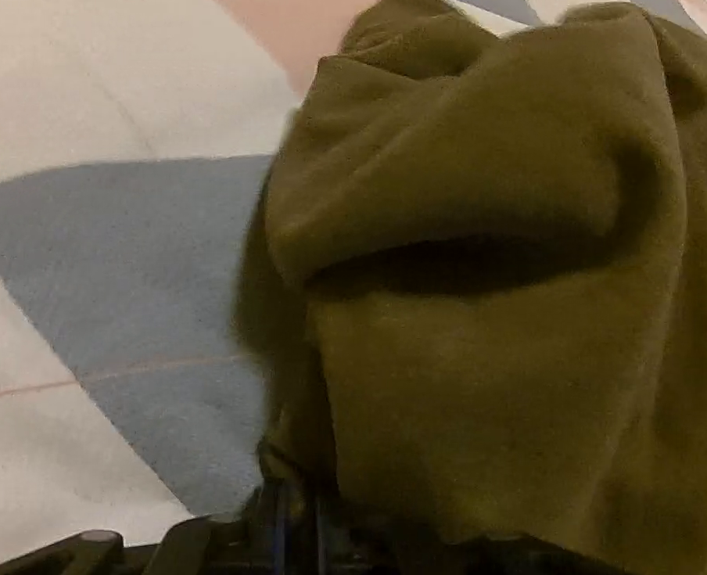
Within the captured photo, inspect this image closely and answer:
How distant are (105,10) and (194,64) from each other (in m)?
0.045

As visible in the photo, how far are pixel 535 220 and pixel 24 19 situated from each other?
189 mm

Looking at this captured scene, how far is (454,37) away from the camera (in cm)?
17.8

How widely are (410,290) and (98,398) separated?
86mm

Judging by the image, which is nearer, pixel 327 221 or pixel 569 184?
pixel 569 184

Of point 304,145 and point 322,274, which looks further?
point 304,145

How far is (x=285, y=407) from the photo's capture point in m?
0.159

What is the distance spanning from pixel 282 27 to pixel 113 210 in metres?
0.106

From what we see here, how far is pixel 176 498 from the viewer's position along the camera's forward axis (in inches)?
5.65

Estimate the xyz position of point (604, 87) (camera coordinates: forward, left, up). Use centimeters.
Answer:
(11.8, -5.6, 4.6)

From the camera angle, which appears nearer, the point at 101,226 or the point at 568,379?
the point at 568,379

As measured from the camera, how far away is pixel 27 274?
14.7 centimetres

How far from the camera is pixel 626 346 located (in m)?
0.114

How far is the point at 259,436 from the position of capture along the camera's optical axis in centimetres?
15.8

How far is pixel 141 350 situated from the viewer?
15.3 centimetres

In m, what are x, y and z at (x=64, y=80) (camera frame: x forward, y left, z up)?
(0.172, 0.095, 0.072)

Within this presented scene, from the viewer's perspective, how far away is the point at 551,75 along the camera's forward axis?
12.2 cm

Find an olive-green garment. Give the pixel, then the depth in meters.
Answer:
[521,260], 0.128 meters
